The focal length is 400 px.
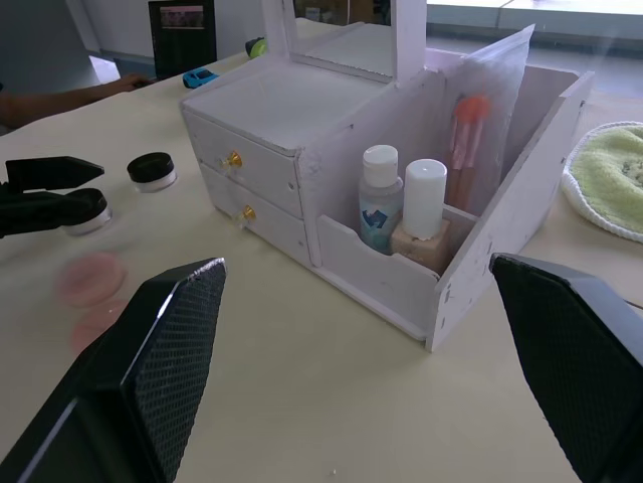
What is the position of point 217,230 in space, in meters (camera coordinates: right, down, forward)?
(-0.105, -0.007, 0.397)

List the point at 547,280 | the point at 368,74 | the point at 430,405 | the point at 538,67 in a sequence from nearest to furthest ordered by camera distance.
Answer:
the point at 547,280, the point at 430,405, the point at 538,67, the point at 368,74

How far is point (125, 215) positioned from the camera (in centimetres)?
43.4

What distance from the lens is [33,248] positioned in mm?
401

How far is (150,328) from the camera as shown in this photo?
0.063 metres

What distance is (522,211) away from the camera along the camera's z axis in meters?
0.291

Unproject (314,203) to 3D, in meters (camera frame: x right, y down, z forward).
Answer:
(-0.005, -0.025, 0.292)

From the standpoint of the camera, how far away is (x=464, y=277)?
253mm

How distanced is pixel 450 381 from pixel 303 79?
0.924 feet

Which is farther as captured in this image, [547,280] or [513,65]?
[513,65]

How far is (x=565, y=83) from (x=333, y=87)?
0.177 metres

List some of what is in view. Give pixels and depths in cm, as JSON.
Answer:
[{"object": "bottles", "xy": [424, 201], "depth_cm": 23.9}]

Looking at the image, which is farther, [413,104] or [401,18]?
[413,104]

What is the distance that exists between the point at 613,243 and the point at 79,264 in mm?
478

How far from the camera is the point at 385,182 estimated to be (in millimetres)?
263

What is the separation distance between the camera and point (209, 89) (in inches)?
14.47

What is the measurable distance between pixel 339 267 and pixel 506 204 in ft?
0.415

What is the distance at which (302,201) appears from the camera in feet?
0.949
